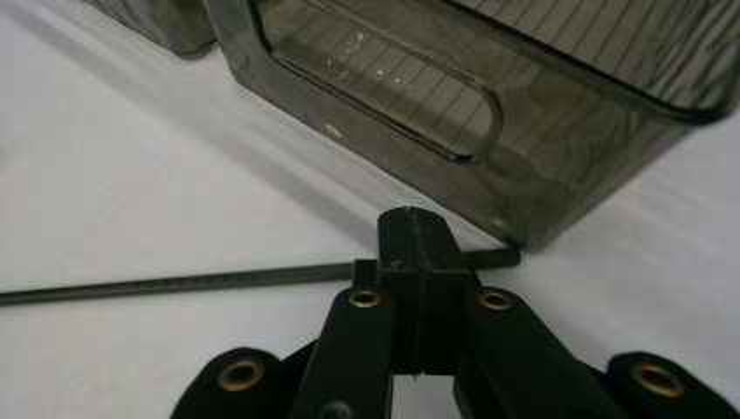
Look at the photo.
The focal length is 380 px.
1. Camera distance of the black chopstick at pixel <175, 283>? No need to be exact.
0.13 m or so.
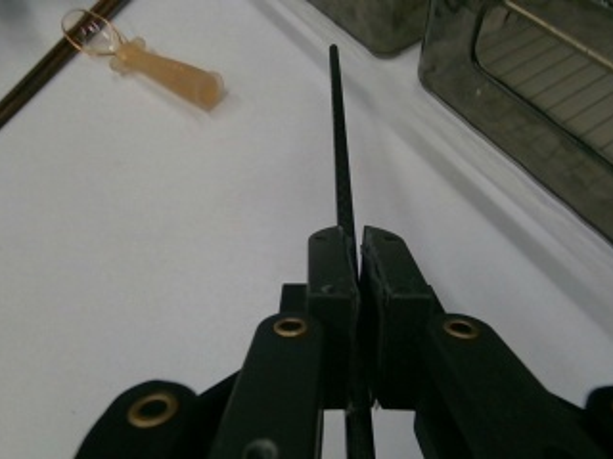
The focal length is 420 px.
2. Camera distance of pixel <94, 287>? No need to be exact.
0.18 m or so.
